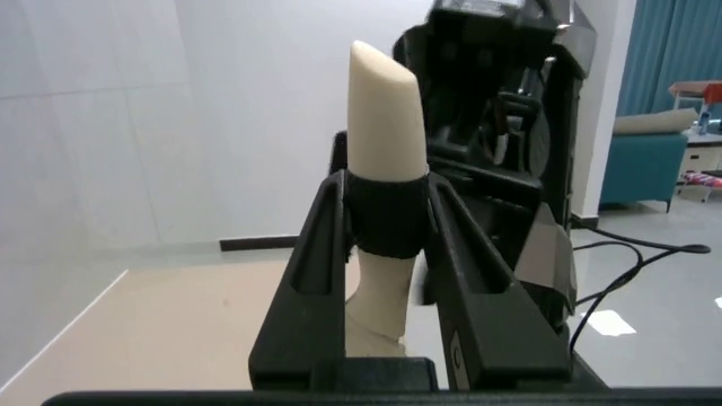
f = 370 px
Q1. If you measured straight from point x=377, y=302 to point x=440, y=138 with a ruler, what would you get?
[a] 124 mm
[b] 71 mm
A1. [a] 124 mm

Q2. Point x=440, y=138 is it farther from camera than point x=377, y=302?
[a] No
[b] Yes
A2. [b] Yes

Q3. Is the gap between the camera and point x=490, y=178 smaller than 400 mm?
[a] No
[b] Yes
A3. [b] Yes

